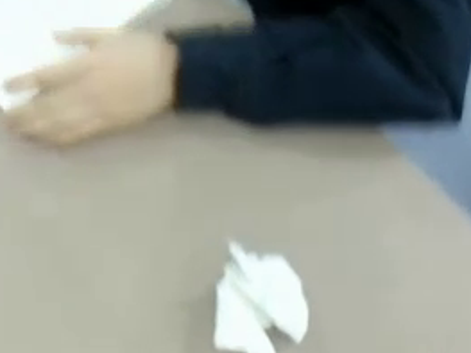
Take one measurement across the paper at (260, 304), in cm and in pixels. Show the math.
Physical size ≈ 7.6 cm
Edges: (217, 293), (307, 316)
Apparent size = √((307 - 217)² + (316 - 293)²) = 93 px
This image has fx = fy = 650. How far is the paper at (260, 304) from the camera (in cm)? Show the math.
Depth = focal length × physical size / apparent size = 650 × 7.6 / 93 = 53.1 cm
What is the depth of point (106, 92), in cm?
52.7
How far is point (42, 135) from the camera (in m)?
0.537
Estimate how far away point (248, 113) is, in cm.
55.4
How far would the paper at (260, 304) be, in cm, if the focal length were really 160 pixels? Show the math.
Depth = focal length × physical size / apparent size = 160 × 7.6 / 93 = 13.1 cm
